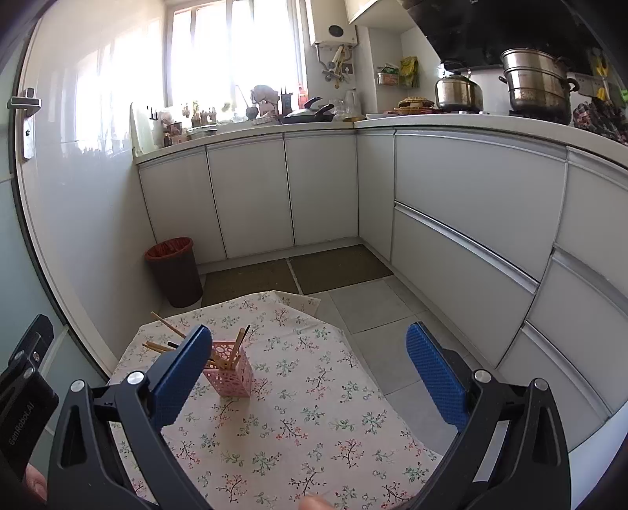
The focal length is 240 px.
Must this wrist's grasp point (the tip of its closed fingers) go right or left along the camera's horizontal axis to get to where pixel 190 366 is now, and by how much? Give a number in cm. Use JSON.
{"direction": "left", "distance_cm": 5.0}

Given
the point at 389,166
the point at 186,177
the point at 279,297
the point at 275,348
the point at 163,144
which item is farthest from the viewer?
the point at 163,144

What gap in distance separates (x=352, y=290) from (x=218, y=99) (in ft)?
5.463

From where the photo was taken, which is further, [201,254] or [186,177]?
[201,254]

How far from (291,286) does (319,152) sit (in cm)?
72.8

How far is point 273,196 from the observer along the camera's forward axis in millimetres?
1266

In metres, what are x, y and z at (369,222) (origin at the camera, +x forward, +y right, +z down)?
(1.312, 0.337, -0.210)

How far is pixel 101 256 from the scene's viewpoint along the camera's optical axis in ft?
2.148

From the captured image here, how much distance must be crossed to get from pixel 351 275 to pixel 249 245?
0.597 m

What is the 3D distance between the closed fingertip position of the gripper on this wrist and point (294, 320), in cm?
50.1

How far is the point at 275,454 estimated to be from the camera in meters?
0.310

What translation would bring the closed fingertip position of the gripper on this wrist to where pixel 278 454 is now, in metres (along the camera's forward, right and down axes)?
(0.181, -0.054, 0.293)

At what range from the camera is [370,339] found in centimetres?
87.1

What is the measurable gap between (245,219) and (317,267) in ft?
1.591

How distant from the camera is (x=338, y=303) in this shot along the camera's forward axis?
1.084m

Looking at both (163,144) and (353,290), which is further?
(163,144)

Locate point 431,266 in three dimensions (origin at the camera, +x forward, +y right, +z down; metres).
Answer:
(0.852, 0.469, 0.026)

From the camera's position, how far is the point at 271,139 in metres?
1.124

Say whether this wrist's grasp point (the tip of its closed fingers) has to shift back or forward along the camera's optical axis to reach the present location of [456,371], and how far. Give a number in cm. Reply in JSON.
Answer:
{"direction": "back", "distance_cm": 5.9}

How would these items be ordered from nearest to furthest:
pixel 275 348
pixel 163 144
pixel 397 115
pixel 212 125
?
1. pixel 275 348
2. pixel 397 115
3. pixel 163 144
4. pixel 212 125

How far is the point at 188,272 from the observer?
108.7 cm

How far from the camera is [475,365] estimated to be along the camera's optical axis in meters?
0.661

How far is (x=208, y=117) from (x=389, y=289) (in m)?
1.682

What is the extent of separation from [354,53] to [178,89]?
1.383m

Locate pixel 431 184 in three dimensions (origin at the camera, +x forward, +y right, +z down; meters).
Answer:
(0.751, 0.430, -0.265)

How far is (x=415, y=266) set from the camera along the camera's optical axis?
0.957 m

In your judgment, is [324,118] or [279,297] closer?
[279,297]
